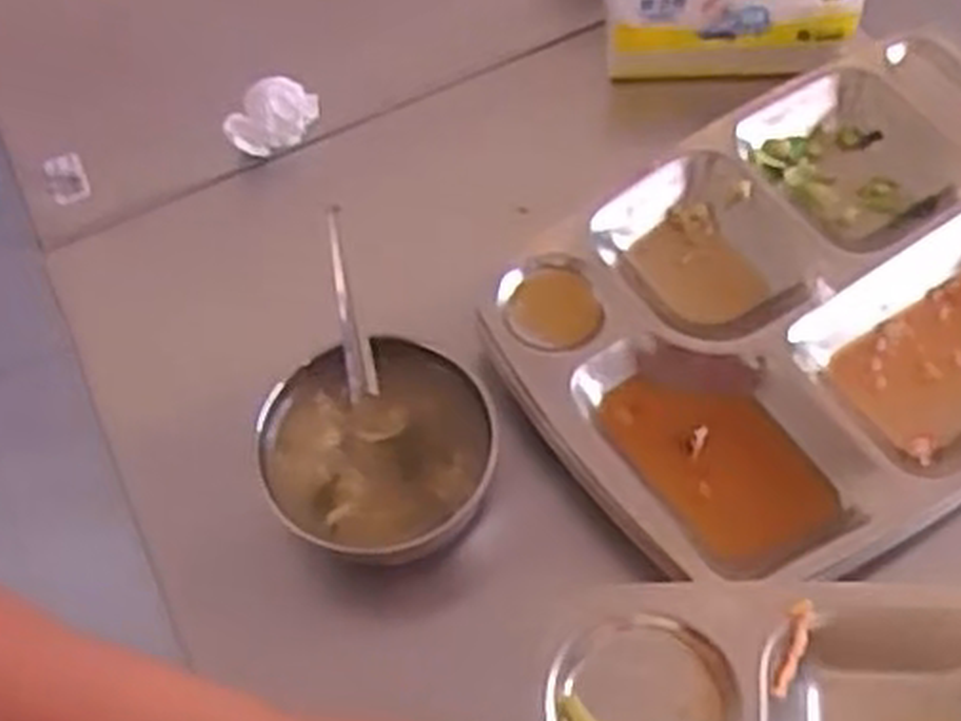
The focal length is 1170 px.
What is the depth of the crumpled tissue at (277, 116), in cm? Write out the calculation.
Edges: (299, 83), (245, 156)
True span ≈ 5.7 cm
Span in pixels = √((299 - 245)² + (156 - 83)²) = 91 px
Depth = focal length × true span / span in pixels = 1170 × 5.7 / 91 = 73.3 cm
